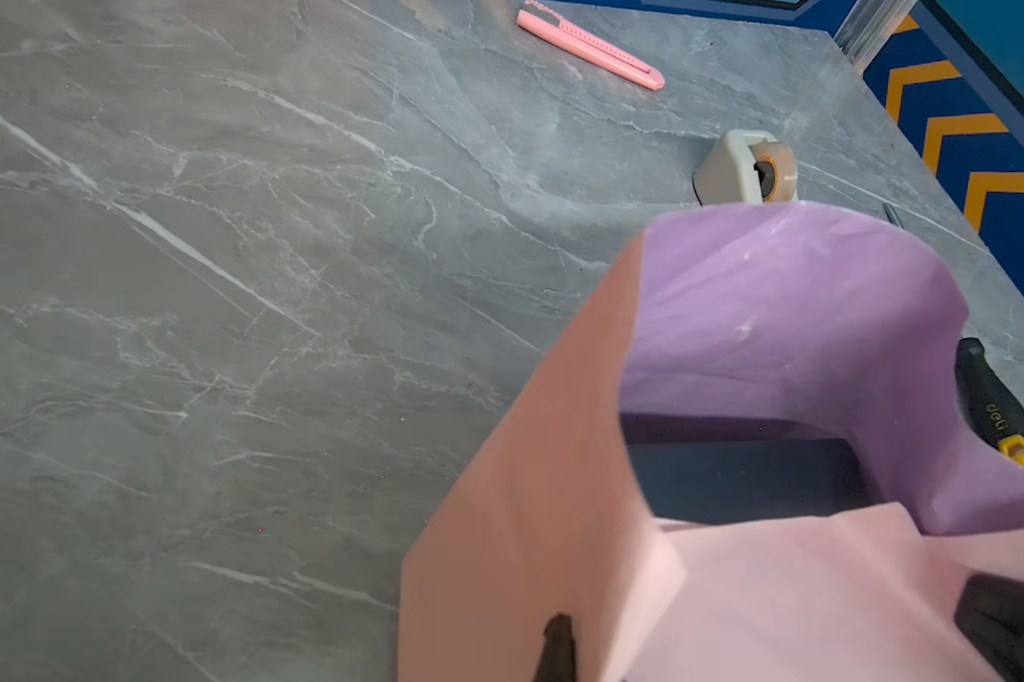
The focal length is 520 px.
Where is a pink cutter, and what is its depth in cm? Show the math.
Location: (538, 18)
Endpoints: (521, 9), (661, 87)
Size in the image = sqrt((661 - 521)**2 + (87 - 9)**2) = 160 px
Real size ~ 14.0 cm
Depth = focal length * real size / size in the image = 520 * 14.0 / 160 = 45.5 cm
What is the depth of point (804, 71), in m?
0.58
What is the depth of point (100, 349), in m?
0.25
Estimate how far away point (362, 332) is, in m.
0.29
